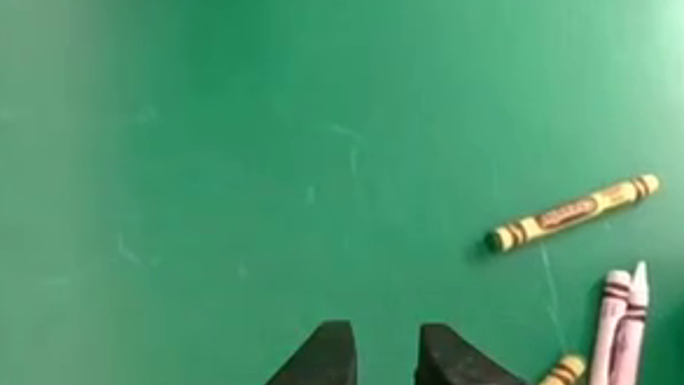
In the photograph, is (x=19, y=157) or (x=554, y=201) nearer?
(x=19, y=157)

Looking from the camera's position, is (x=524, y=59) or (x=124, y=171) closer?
(x=124, y=171)

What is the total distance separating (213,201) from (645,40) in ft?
0.682

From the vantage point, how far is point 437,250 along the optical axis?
0.936 ft

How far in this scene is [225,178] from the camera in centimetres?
27.6

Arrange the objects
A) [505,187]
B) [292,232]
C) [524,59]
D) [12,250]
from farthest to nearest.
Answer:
[524,59], [505,187], [292,232], [12,250]

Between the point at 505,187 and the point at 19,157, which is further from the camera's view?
the point at 505,187

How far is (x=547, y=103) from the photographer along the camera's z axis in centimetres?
32.0

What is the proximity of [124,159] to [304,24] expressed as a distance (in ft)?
0.298

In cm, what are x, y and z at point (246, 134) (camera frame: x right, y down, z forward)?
(-3.6, -2.1, 28.4)

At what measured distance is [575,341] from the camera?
0.285 meters

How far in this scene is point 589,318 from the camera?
290mm

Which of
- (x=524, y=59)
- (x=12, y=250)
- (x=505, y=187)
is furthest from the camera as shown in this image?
(x=524, y=59)

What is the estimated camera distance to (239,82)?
291 millimetres

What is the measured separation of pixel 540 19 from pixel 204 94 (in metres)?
0.151

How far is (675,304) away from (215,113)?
0.638 ft

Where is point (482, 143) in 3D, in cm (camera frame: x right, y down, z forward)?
(5.6, -1.9, 30.7)

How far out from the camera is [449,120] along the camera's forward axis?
0.307m

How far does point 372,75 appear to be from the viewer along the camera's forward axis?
305 millimetres

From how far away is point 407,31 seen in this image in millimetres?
317

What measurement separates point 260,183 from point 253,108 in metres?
0.030

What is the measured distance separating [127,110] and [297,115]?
0.063m

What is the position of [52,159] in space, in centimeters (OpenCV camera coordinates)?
(-10.1, -1.1, 26.3)
